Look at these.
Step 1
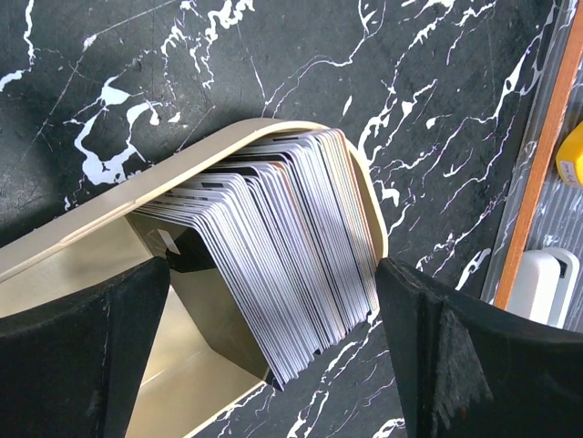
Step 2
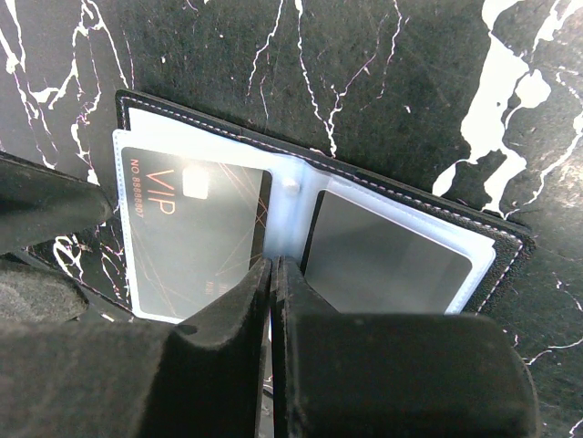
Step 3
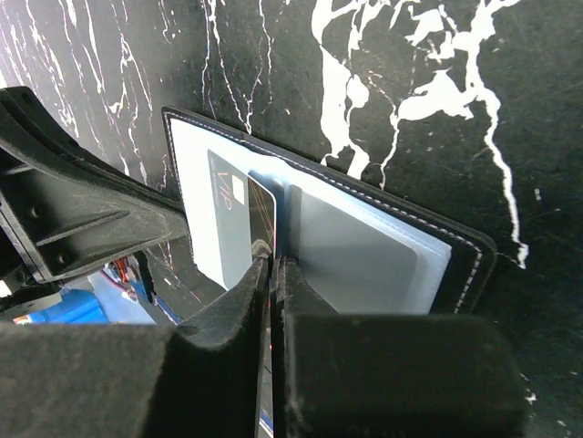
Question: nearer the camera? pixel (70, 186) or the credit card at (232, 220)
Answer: the credit card at (232, 220)

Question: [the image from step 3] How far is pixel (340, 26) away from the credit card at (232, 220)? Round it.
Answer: 9 centimetres

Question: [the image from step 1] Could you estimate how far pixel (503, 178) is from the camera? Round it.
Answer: 25 centimetres

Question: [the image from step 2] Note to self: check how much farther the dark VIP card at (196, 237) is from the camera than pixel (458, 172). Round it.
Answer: 4 centimetres

